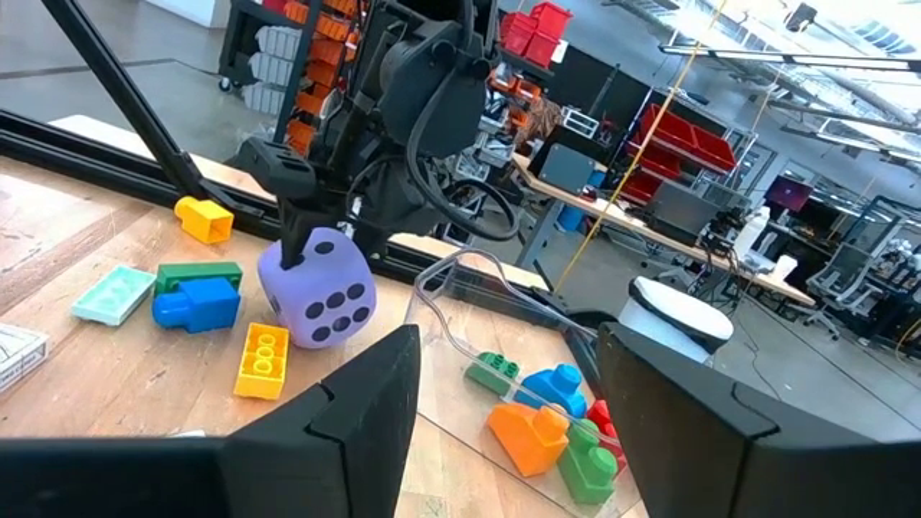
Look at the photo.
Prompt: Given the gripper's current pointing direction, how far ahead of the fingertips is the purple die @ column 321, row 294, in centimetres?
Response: 25.6 centimetres

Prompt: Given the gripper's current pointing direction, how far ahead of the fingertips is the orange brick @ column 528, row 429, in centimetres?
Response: 21.8 centimetres

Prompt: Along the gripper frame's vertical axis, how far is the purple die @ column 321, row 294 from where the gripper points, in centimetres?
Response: down by 10.6 centimetres

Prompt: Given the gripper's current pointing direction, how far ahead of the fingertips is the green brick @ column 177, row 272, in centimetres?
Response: 26.2 centimetres

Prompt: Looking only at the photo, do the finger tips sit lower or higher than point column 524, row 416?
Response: higher

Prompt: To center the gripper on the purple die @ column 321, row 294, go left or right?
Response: left

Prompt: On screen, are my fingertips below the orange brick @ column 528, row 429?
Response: no

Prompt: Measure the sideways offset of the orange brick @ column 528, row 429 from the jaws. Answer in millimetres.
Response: right by 44 millimetres

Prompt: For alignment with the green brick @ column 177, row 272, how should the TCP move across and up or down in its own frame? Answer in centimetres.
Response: left by 25.1 centimetres / down by 8.9 centimetres

